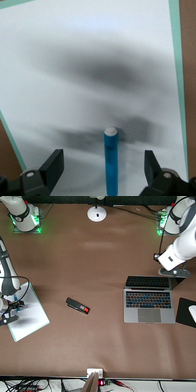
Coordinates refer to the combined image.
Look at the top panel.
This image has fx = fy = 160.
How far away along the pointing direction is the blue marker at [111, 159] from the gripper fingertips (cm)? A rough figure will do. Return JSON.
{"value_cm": 3}
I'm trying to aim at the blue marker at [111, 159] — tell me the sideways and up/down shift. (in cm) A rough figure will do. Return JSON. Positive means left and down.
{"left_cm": -1, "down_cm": 2}
